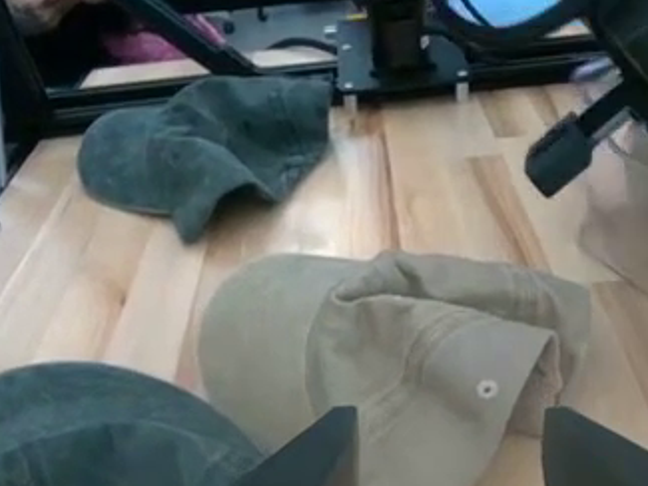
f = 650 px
In the end effector frame, what up/down move lines me up with the grey hat at (216, 148)? No need to be exact. Answer in a sentence.
Jog 1 cm up.

Report fingertip-to-tan hat at (429, 339) range. No need to be exact. Tell me briefly.
Around 18 cm to the tan hat at (429, 339).

Should the hand be moved left or right to match up with the grey hat at (216, 148)? Tell me briefly.
Left!

How far is the grey hat at (216, 148) from where the picture was taken? No need to be exact. Tell me briefly.
Depth: 46 cm.

